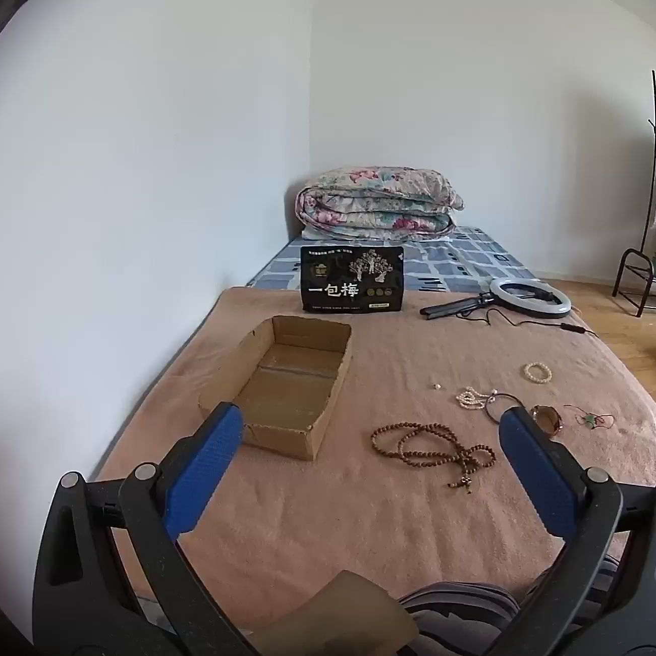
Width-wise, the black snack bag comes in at 15.1 cm.
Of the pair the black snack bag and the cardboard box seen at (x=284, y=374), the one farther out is the black snack bag.
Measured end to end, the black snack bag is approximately 23.5 cm.
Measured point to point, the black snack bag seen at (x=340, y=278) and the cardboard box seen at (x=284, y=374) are 27.3 cm apart.
